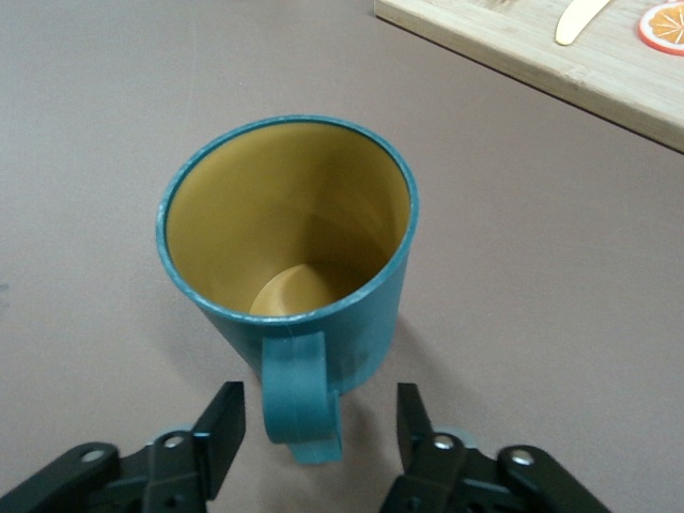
The small teal-green mug located at (288,267) is at a depth of 18.8 centimeters.
The depth of the spot at pixel (117,361) is 20.2 centimeters.
The spot at pixel (502,184) is at a depth of 25.2 centimeters.
In this image, the depth of the spot at pixel (531,394) is roughly 18.4 centimeters.
The spot at pixel (599,305) appears at a camera distance of 20.6 centimeters.
Between the spot at pixel (51,123) and the spot at pixel (620,440), the object deeper in the scene is the spot at pixel (51,123).
The distance from the camera to the spot at pixel (77,210) is 25.8 centimeters.
